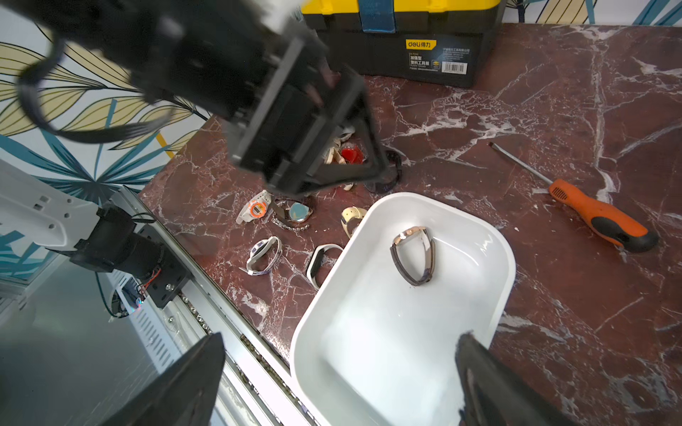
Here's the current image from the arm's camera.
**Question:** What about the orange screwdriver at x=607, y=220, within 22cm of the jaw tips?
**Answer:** no

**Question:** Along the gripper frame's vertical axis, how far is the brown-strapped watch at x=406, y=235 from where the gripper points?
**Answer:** 3.4in down

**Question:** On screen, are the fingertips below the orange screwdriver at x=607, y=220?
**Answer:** yes

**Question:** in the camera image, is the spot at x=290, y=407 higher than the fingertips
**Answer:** no

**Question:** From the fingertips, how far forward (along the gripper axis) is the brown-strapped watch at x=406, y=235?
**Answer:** 8.3in

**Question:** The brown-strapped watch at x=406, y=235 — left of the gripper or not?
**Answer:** no

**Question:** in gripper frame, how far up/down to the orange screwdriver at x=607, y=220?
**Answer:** 1.5in down

